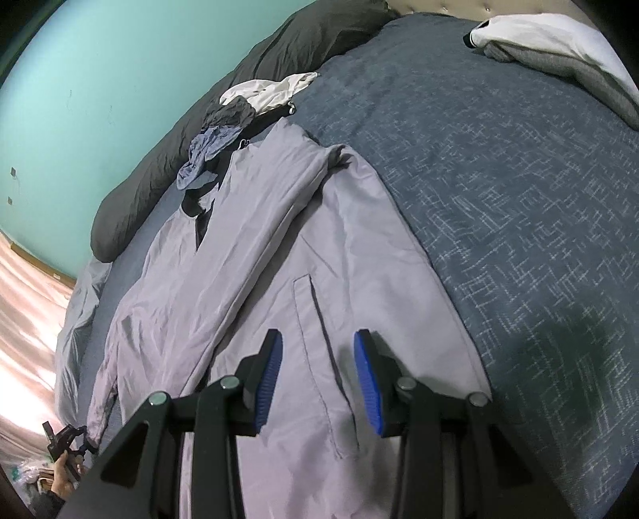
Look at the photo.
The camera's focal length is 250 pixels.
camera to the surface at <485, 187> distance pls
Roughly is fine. Approximately 6 in
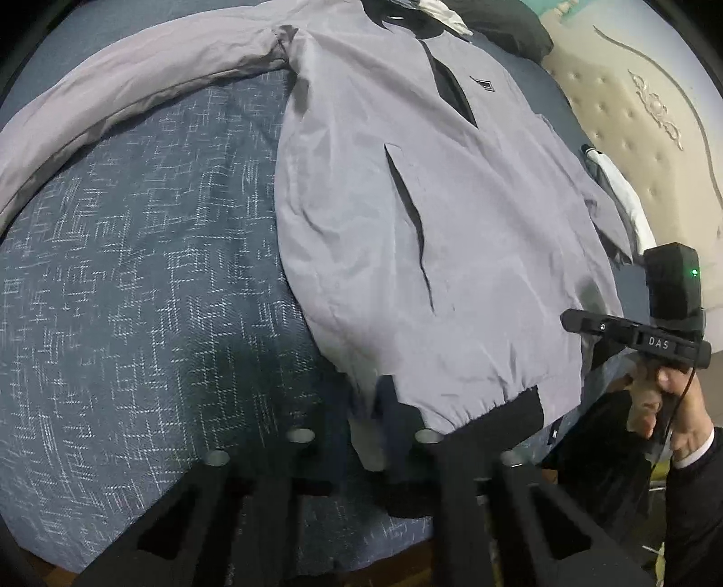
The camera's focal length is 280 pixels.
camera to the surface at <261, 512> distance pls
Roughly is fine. Approximately 2 in
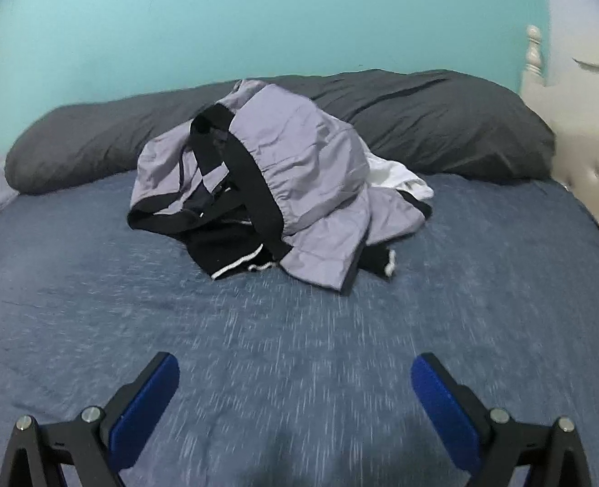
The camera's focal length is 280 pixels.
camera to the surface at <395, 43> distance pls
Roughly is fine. Approximately 26 in
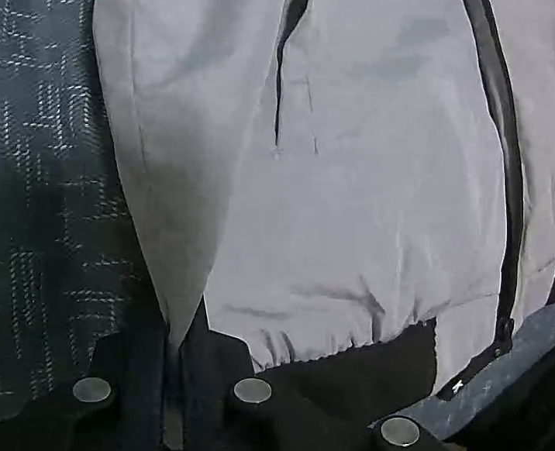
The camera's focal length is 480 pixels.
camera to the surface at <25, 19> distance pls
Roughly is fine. Approximately 4 in
